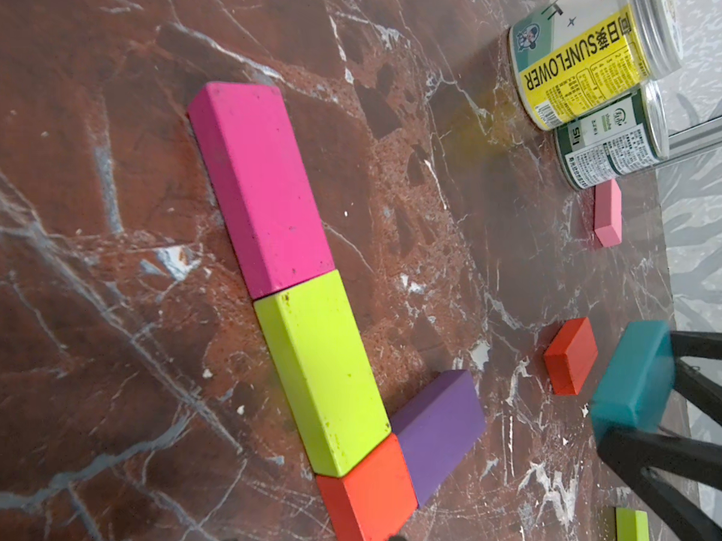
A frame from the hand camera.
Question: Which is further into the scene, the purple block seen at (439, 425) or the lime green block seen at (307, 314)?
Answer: The purple block is deeper.

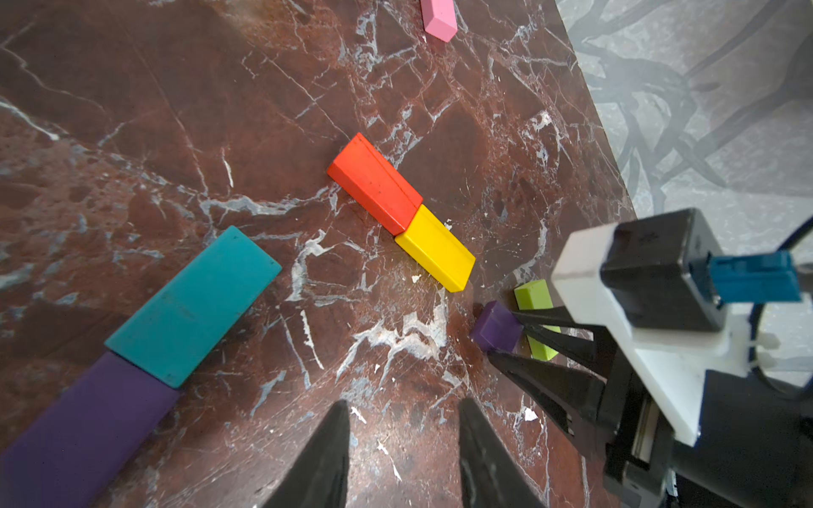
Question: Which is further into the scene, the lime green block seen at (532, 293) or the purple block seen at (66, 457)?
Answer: The lime green block is deeper.

